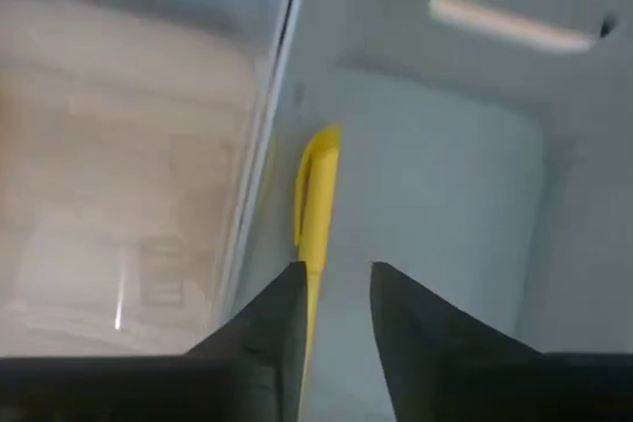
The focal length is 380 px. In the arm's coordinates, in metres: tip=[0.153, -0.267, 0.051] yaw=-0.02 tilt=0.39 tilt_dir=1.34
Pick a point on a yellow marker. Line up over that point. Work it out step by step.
Yellow marker: at (317, 192)
Going straight down, the gripper lands at: (317, 258)
Error right in the picture ≈ -0.002 m
Error up in the picture ≈ 0.028 m
Picture right, in the arm's axes = (cos(yaw), sin(yaw)) = (cos(-0.02), sin(-0.02)) = (1.000, -0.020)
Picture up, in the arm's axes = (-sin(yaw), cos(yaw)) = (0.020, 1.000)
Move = error right * picture right + error up * picture up = -0.002 * (1.000, -0.020) + 0.028 * (0.020, 1.000) = (-0.001, 0.028) m
Goal = tip + move = (0.153, -0.267) + (-0.001, 0.028) = (0.152, -0.239) m
Length of the move = sqrt((-0.001)^2 + 0.028^2) = 0.028 m
Lined up to begin with (within 0.02 m)? 0.028 >= 0.02, so no
